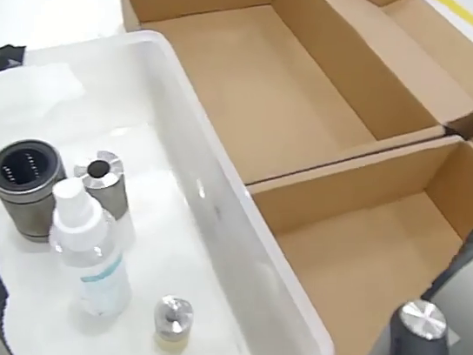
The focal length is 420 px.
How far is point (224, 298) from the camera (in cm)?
32.2
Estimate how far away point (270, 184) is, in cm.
30.3
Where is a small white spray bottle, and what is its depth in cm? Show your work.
Position in the image: (84, 240)
Opposite edges: (61, 261), (114, 235)
Apparent span = √((114 − 61)² + (261 − 235)²) = 59 px
True span ≈ 3.4 cm
Depth = focal length × true span / apparent span = 420 × 3.4 / 59 = 24.2 cm
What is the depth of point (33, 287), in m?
0.32
